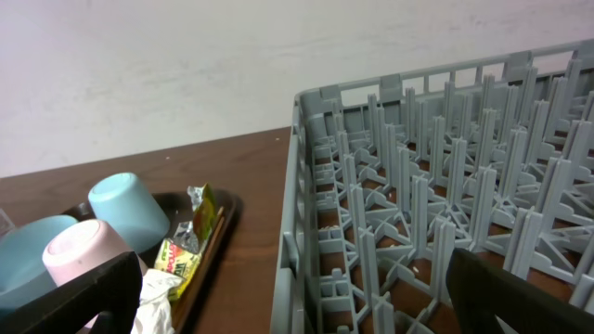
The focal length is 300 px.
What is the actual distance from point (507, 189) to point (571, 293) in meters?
0.106

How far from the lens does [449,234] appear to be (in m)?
0.200

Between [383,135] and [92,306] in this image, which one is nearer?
[92,306]

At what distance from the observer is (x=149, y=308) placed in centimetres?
26.3

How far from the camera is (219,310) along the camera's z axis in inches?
10.91

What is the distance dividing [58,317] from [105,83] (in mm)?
632

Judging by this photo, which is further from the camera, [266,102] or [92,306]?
[266,102]

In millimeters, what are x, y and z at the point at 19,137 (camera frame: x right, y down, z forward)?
(-594, -61, 646)

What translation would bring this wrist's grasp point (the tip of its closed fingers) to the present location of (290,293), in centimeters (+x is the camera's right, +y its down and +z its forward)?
(-0.2, 3.6, 7.1)

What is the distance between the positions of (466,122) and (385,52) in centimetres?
21.4

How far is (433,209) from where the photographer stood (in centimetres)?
32.3

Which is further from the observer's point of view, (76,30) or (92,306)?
(76,30)

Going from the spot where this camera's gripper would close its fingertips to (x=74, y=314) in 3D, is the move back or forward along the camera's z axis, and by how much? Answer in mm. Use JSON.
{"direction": "back", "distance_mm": 23}

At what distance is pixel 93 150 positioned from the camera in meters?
0.656

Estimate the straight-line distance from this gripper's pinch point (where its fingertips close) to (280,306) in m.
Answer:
0.071

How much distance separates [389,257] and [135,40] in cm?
55.4

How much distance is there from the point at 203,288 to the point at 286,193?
14.5 cm

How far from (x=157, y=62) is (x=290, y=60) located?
9.80 inches

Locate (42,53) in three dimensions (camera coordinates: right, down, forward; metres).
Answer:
(-0.470, -0.210, 0.556)

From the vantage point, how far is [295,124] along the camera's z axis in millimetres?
356

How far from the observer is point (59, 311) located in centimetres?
6.9

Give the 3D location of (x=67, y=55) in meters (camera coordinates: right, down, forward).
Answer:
(-0.424, -0.206, 0.556)

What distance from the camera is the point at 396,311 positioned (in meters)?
0.229

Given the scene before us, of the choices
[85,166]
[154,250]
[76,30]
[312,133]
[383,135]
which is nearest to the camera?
[154,250]

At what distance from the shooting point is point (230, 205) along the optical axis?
40.7 cm

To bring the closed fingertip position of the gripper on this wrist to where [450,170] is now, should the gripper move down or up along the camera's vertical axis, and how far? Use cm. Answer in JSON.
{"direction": "up", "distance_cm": 3.0}

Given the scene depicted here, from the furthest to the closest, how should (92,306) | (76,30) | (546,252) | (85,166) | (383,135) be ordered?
(85,166) > (76,30) > (383,135) > (546,252) > (92,306)
